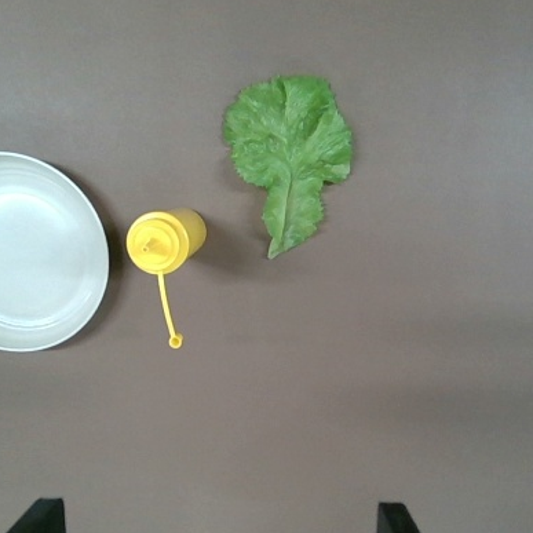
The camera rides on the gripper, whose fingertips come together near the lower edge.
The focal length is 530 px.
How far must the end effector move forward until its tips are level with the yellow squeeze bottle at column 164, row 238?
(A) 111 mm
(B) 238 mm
B
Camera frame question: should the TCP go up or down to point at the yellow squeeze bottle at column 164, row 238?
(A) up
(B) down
A
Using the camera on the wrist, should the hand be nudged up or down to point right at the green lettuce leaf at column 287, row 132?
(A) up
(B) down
A
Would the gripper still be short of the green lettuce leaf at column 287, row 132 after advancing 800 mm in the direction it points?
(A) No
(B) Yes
A
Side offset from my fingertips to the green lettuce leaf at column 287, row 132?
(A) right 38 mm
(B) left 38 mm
A
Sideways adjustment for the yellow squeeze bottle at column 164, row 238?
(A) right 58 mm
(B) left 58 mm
B
